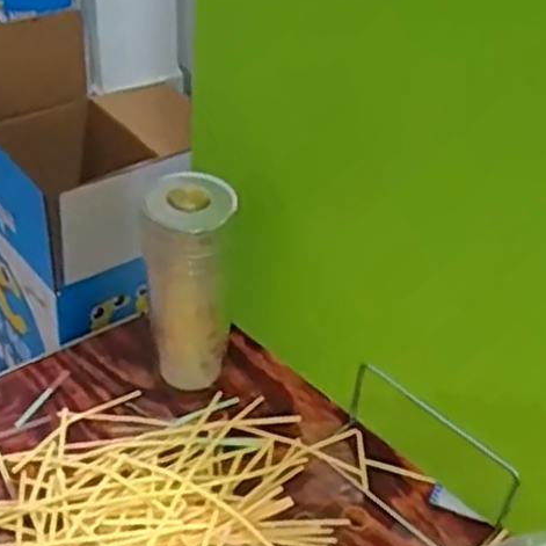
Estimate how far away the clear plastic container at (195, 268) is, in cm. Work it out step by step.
Opposite edges: (192, 171), (175, 388)
Physical size ≈ 16.8 cm
Apparent size = sqrt((192 - 175)^2 + (388 - 171)^2) = 218 px
Focal length ≈ 870 px
Depth = focal length * physical size / apparent size = 870 * 16.8 / 218 = 67.0 cm
